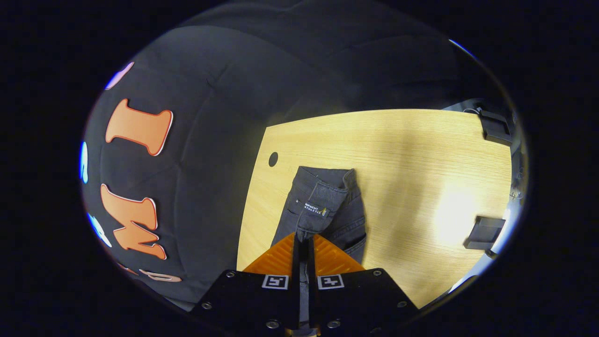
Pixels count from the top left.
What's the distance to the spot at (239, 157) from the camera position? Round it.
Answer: 0.58 meters
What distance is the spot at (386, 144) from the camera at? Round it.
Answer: 0.26 meters
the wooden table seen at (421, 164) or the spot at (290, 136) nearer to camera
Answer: the wooden table seen at (421, 164)
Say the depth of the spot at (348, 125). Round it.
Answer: 0.34 meters
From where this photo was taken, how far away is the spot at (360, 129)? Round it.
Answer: 0.31 meters
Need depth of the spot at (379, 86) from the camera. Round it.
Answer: 0.62 meters
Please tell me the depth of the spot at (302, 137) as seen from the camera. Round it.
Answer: 0.45 meters
